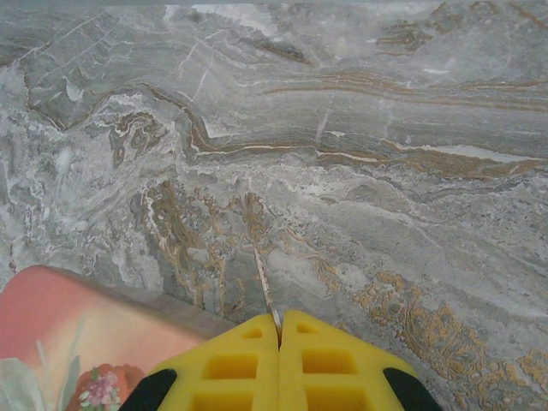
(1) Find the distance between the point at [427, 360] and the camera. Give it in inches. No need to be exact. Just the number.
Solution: 6
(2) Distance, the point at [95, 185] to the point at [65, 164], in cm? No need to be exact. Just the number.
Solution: 4
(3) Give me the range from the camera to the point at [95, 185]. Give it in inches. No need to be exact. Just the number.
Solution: 10
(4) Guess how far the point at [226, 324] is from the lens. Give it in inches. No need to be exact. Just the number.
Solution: 7
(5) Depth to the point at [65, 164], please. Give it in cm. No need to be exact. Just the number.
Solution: 27
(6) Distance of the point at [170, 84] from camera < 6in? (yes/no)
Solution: No.
